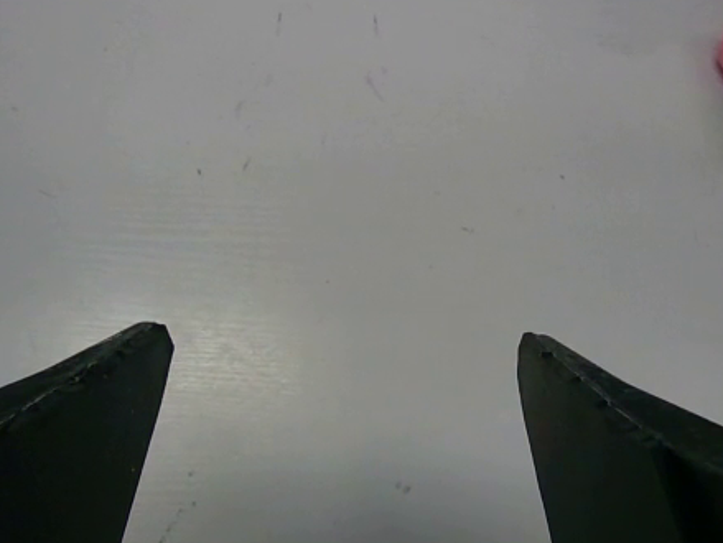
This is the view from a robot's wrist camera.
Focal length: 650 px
Which one is deeper in the image, the spot at pixel x=55, y=440 or the spot at pixel x=137, y=35?

the spot at pixel x=137, y=35

Depth reading at the spot at pixel x=104, y=43? In cm, please.

~39.9 centimetres

how far away is the spot at pixel x=377, y=48 from the camera in this shot
In cm, please.

~42.5 centimetres

what is distance of the spot at pixel x=412, y=385 to the camera
In cm, please.

~37.8 centimetres

What's the camera depth reading for the spot at pixel x=409, y=316? In cm, please.

~38.7 centimetres

Estimate the distance between the camera and the spot at pixel x=17, y=236. In cm, please.

~36.5 centimetres

What's the spatial distance between the spot at pixel x=412, y=385 and the spot at pixel x=137, y=35? In cm, please.

~27.5 centimetres

